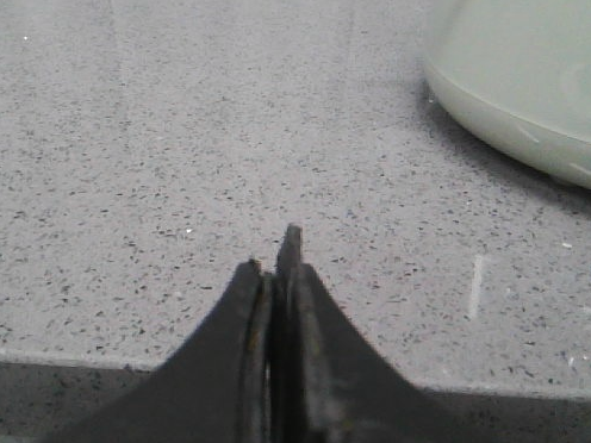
Q1. Please identify which of the spot at pixel x=296, y=101 and the spot at pixel x=224, y=331 is nearest the camera. Tell me briefly.
A1. The spot at pixel x=224, y=331 sits closer.

Q2. Tell me the distance from the viewpoint to the spot at pixel x=67, y=310. Report lengths in cm. Tell me briefly.
A2. It's roughly 20.0 cm from the lens.

Q3. The spot at pixel x=45, y=48 — depth? Report lengths in cm. Tell me briefly.
A3. Around 41.0 cm.

Q4. How far back from the lens is the spot at pixel x=355, y=97? Report lengths in cm. Tell me briefly.
A4. That's 37.5 cm.

Q5. Where along the depth axis is the spot at pixel x=224, y=379, counting from the camera? Report lengths in cm. Tell me briefly.
A5. Roughly 7.5 cm.

Q6. Estimate the camera's range to the spot at pixel x=588, y=103. Report lengths in cm. Tell me briefly.
A6. It's 24.6 cm away.

Q7. Could you tell me how far apart the spot at pixel x=296, y=101 and the spot at pixel x=45, y=48 really are? Report lengths in cm. Tell me briefly.
A7. Around 19.3 cm, point to point.

